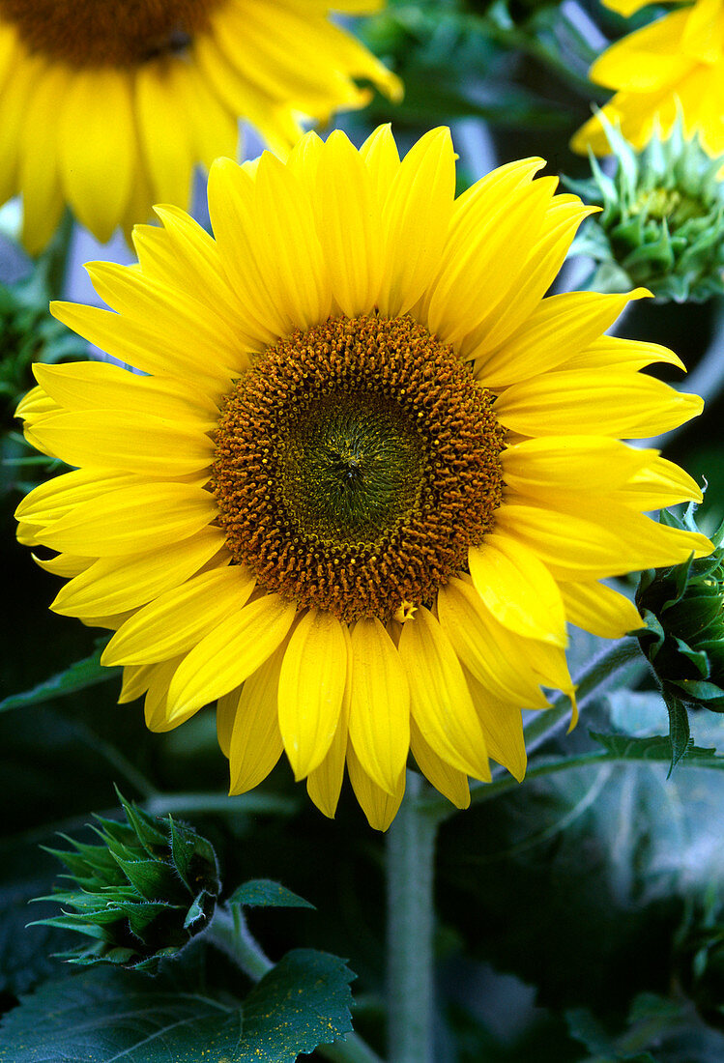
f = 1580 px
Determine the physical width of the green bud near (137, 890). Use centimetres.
Approximately 4.4 centimetres
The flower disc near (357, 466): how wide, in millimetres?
Approximately 73 millimetres
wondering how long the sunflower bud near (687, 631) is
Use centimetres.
Approximately 5.9 centimetres
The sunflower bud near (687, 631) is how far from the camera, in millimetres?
Approximately 366 millimetres
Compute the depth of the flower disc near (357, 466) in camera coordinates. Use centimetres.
Approximately 40.9 centimetres
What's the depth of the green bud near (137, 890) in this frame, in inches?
Approximately 14.7 inches
